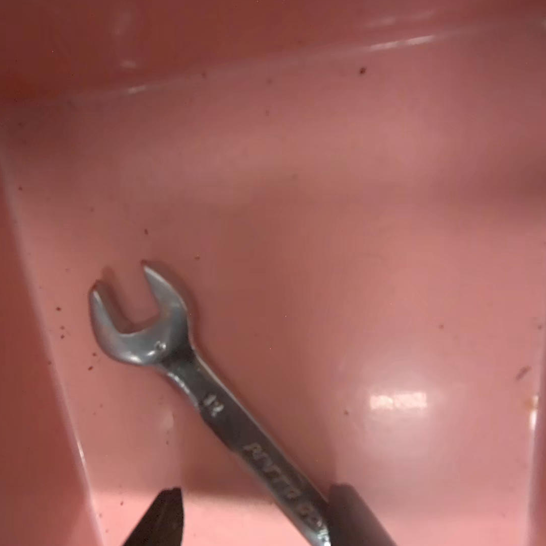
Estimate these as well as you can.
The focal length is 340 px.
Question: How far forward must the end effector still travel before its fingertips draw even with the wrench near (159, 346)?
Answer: About 1.5cm along the axis.

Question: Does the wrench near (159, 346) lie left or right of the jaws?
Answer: Left, as far as I can tell.

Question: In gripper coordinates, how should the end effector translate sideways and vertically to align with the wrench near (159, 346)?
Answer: You'd move 2.7cm to the left and 3.6cm up.

